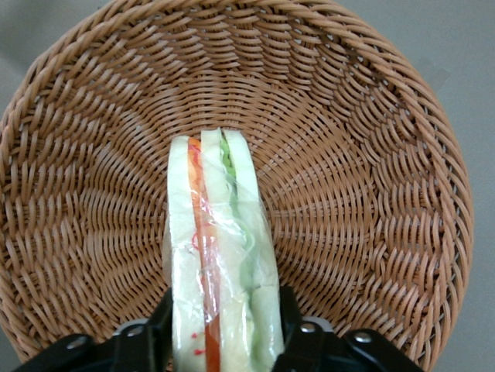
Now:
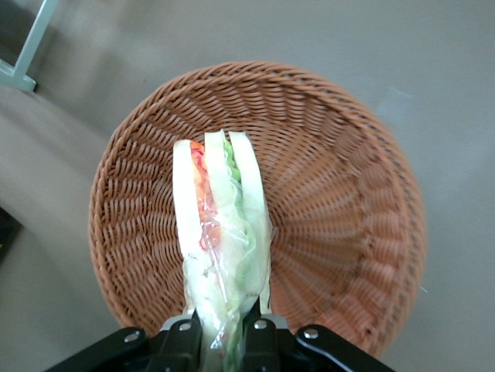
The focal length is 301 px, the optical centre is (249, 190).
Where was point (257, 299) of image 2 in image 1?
moved
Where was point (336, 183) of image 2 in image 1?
[346, 171]
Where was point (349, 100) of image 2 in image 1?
[388, 49]
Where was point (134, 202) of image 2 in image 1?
[64, 172]
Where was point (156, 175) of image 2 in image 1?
[101, 138]
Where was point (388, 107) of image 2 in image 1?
hidden
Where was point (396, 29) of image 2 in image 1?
out of view
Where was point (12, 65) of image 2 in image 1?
out of view
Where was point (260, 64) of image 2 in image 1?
out of view
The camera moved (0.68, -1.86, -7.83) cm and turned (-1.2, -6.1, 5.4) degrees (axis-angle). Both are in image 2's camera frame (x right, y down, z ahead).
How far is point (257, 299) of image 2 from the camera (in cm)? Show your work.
In image 1: it moved, so can't triangulate
Estimated depth ~ 12.9 cm
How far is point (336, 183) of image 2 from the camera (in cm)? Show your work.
In image 1: (346, 171)
Lens distortion: small
With the camera's turn undone = (346, 171) rotated by (1.2, 6.1, -5.4) degrees = (380, 153)
Disparity in x = 380 - 336 = 44 px
Pixels from centre = 380 - 249 = 131 px
Depth = (focal length * move right - pixels from centre * move ahead) / disparity = (301 * 0.68 - 131 * (-7.83)) / 44 = (204.68 - (-1025.73)) / 44 = 1230.41 / 44 = 28.0 cm
